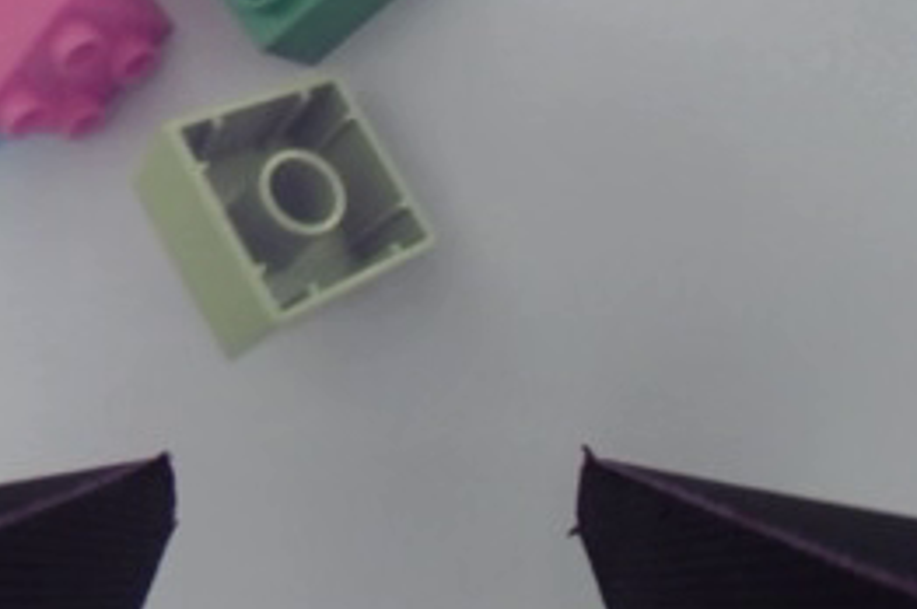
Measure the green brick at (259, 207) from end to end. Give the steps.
True size ~ 3.5 cm
Endpoints: (173, 255), (376, 144)
Apparent size = sqrt((376 - 173)**2 + (255 - 144)**2) = 231 px
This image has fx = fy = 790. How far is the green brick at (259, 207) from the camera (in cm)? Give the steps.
Distance from the camera = focal length * true size / apparent size = 790 * 3.5 / 231 = 12.0 cm
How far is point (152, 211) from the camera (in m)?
0.111
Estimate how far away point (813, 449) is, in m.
0.112
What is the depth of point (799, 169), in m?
0.109
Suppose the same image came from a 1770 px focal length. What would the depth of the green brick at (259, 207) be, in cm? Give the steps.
Distance from the camera = focal length * true size / apparent size = 1770 * 3.5 / 231 = 26.8 cm
